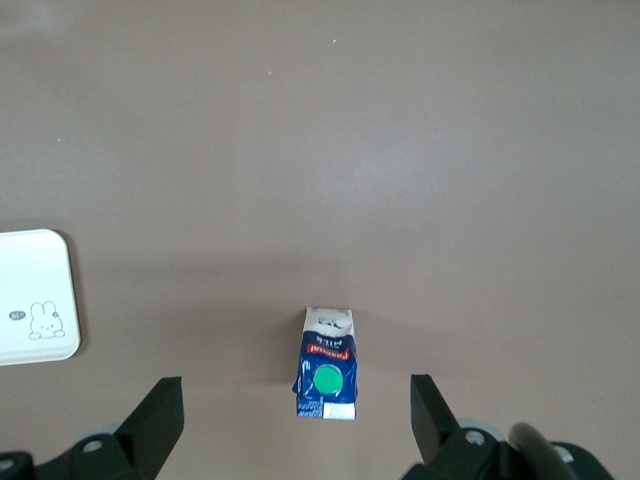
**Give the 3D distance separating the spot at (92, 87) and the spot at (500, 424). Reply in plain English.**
~35.3 in

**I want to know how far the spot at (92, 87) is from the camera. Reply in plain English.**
Roughly 24.3 in from the viewpoint.

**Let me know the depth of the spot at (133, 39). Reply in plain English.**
The camera is 24.1 in from the spot at (133, 39).

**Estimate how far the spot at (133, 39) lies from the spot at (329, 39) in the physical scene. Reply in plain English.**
Approximately 12.3 in.

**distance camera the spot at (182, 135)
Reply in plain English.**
Somewhere near 24.7 in.

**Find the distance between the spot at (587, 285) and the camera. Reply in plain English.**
About 25.9 in.

